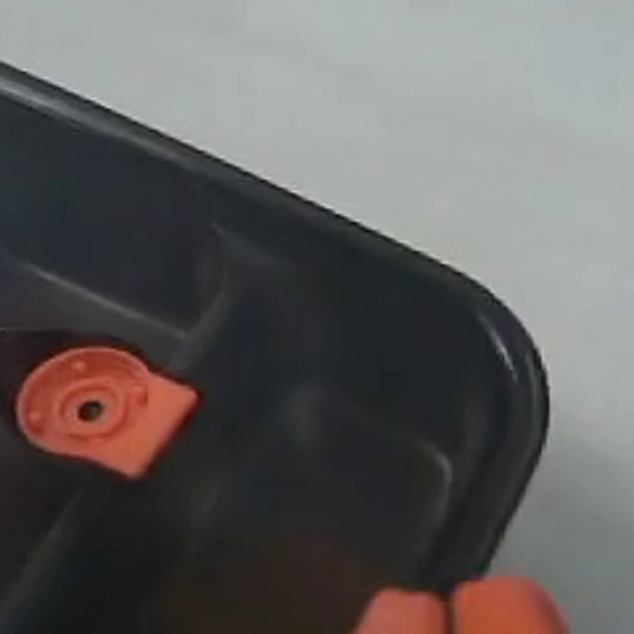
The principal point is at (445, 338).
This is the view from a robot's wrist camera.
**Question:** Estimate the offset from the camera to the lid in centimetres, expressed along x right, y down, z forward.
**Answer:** -9.7, 2.2, 30.6

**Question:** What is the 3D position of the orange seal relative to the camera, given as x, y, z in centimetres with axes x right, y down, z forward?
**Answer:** -8.4, 1.6, 31.2

